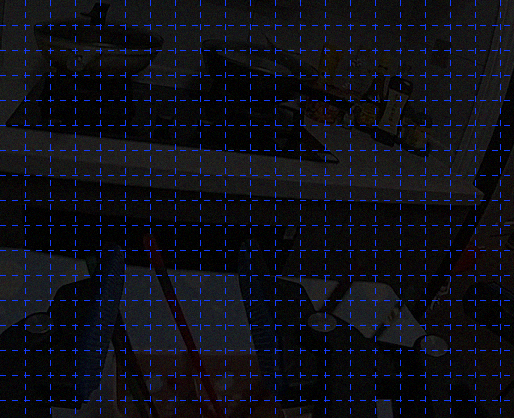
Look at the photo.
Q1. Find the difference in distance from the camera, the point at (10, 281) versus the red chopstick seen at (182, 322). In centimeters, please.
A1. About 14.3 cm further away.

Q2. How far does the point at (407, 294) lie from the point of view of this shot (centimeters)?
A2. Somewhere near 30.9 cm.

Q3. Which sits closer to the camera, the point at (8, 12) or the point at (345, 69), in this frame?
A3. The point at (8, 12) is closer to the camera.

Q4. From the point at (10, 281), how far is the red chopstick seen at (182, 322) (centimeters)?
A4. Looks like 28.6 cm.

